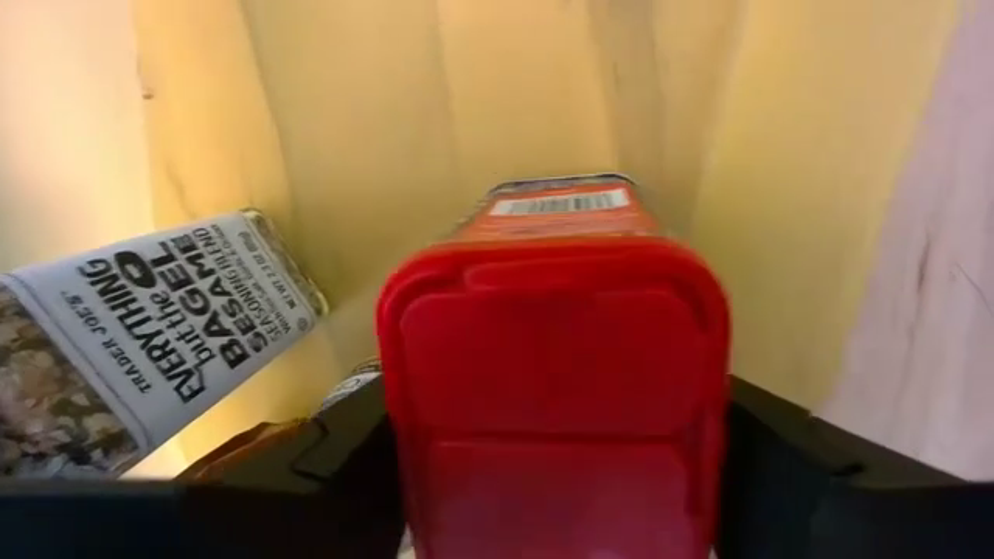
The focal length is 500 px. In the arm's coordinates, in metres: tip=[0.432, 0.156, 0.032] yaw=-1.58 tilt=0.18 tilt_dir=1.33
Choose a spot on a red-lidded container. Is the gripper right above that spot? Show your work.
Red-lidded container: at (553, 315)
Going straight down, the gripper lands at: (547, 372)
Offset right in the picture ≈ 0.004 m
Offset up in the picture ≈ 0.029 m
Picture right, in the arm's axes = (cos(yaw), sin(yaw)) = (cos(-1.58), sin(-1.58)) = (-0.009, -1.000)
Picture up, in the arm's axes = (-sin(yaw), cos(yaw)) = (1.000, -0.009)
Move = offset right × picture right + offset up × picture up = 0.004 × (-0.009, -1.000) + 0.029 × (1.000, -0.009) = (0.029, -0.004) m
Target = tip + move = (0.432, 0.156) + (0.029, -0.004) = (0.461, 0.152) m
Distance to move = √(0.029² + (-0.004)²) = 0.029 m
Lined up (within 0.02 m)? 0.029 ≥ 0.02, so no
